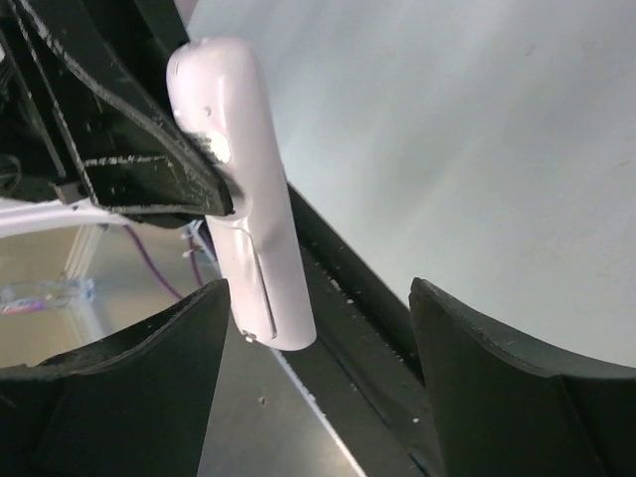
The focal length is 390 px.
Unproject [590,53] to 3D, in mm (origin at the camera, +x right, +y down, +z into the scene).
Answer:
(201, -141, 287)

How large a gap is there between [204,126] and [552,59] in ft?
0.95

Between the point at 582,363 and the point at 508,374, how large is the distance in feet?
0.04

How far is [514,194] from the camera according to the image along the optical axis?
1.051 feet

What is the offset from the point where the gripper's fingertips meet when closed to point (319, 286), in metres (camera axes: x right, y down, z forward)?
(-0.002, 0.034, 0.290)

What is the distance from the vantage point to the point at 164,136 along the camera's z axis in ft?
0.52

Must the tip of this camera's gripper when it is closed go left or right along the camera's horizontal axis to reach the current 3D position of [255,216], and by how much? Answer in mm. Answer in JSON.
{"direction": "left", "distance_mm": 26}

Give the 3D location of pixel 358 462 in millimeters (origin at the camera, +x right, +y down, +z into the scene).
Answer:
(38, 233, 406)

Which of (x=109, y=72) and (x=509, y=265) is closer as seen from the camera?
(x=109, y=72)

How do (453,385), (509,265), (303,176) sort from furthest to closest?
(303,176)
(509,265)
(453,385)

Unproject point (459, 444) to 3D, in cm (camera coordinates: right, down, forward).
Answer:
(3.4, 5.1, 9.6)

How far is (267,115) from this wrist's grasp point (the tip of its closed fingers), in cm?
6.9

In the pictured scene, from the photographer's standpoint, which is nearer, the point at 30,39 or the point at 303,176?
the point at 30,39

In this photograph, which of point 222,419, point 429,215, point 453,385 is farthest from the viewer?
point 222,419

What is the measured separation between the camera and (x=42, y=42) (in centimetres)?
16.4

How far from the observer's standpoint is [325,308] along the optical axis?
0.43 meters

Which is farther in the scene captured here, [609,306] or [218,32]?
[218,32]

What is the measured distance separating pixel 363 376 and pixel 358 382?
0.033 ft

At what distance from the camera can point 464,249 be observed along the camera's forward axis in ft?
1.14

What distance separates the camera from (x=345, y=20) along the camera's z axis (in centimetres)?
42.2

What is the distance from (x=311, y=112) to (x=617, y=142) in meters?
0.29

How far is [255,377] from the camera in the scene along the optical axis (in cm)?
50.8

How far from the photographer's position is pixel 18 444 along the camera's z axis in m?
0.05

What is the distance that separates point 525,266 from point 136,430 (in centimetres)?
32.1

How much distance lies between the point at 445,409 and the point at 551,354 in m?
0.04

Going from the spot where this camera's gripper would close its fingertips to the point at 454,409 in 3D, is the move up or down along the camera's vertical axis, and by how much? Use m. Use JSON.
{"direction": "down", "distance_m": 0.027}

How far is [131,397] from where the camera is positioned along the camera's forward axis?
7.3 cm
